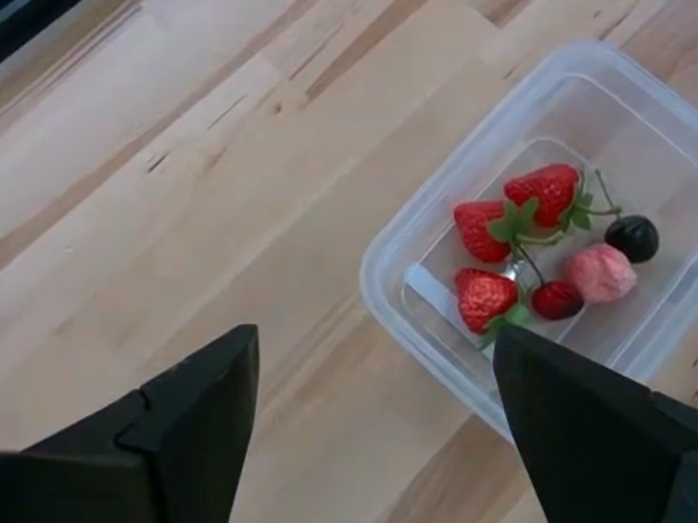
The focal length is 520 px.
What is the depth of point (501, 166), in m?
0.29
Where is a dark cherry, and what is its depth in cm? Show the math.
Location: (632, 234)
Edge pixels: (615, 221), (656, 254)
Size in the image = √((656 - 615)² + (254 - 221)²) = 53 px
True size ≈ 2.6 cm
Distance = focal length × true size / size in the image = 520 × 2.6 / 53 = 25.5 cm
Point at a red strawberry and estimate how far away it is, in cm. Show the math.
Location: (473, 212)
Edge pixels: (478, 202), (485, 260)
Size in the image = √((485 - 478)² + (260 - 202)²) = 58 px
True size ≈ 3.0 cm
Distance = focal length × true size / size in the image = 520 × 3.0 / 58 = 26.9 cm
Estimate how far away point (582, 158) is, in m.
0.29
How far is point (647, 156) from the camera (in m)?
0.29
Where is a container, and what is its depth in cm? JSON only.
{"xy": [593, 115], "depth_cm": 28.8}
